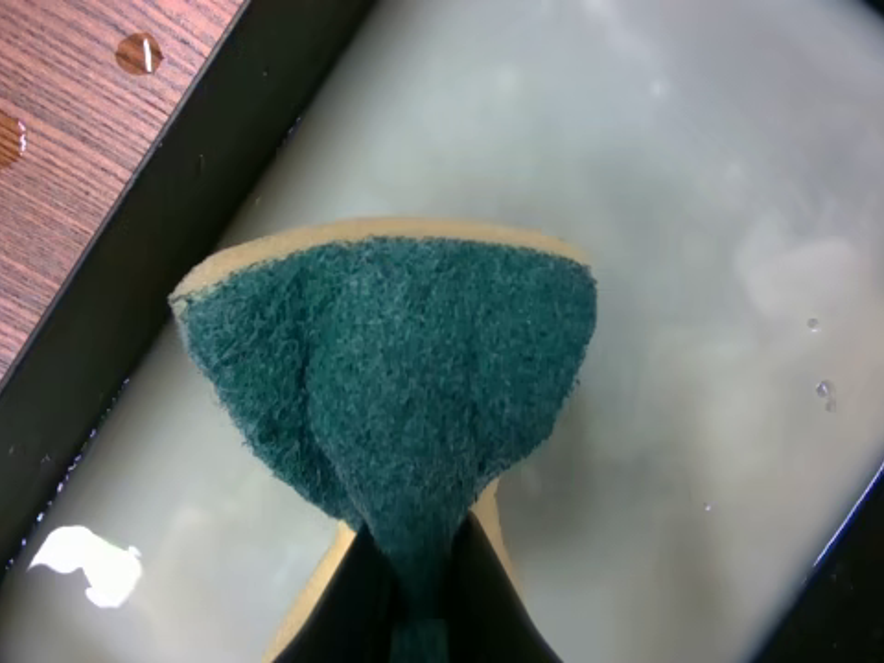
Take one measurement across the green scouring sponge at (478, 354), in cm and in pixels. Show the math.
Real size ≈ 4.9 cm
Endpoints: (290, 483), (591, 277)
Size in pixels = sqrt((591 - 290)^2 + (483 - 277)^2) = 365 px
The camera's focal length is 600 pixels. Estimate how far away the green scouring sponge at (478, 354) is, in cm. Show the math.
Depth = focal length * real size / size in pixels = 600 * 4.9 / 365 = 8.1 cm
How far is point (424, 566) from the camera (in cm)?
7.8
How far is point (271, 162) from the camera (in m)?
0.142
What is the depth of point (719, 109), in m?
0.147
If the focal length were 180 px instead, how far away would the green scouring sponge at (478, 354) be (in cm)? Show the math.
Depth = focal length * real size / size in pixels = 180 * 4.9 / 365 = 2.4 cm
